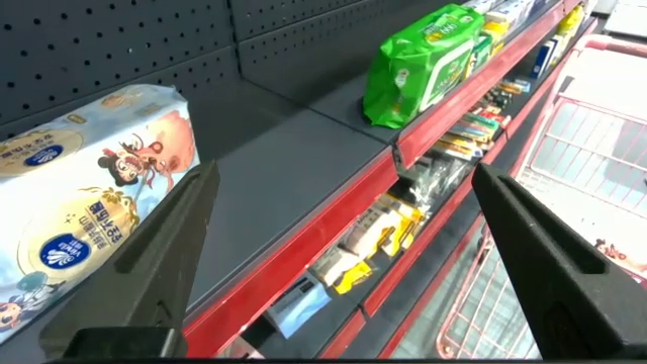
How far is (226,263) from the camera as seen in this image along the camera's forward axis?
0.28 m

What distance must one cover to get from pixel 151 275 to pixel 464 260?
1333 millimetres

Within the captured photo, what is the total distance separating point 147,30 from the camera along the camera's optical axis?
41.4cm

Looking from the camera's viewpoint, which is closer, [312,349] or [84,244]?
[84,244]

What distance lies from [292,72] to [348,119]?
0.17 metres

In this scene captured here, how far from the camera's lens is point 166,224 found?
96mm

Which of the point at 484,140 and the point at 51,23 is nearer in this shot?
the point at 51,23

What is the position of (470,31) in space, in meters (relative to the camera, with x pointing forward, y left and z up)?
(0.422, -0.185, 0.198)

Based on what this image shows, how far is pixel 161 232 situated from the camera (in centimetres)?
9.3

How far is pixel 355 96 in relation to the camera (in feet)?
1.60

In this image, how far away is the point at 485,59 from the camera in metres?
0.56

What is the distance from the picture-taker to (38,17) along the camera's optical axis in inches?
13.31

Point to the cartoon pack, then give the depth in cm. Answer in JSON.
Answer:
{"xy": [82, 202], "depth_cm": 23.3}

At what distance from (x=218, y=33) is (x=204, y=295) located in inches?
15.40

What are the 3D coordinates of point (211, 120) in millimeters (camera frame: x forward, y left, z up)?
(442, 153, 89)

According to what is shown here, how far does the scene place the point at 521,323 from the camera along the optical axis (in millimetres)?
1099

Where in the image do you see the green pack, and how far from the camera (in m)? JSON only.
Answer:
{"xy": [430, 61], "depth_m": 0.366}

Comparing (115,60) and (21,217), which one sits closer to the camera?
(21,217)

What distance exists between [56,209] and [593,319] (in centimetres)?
28.5
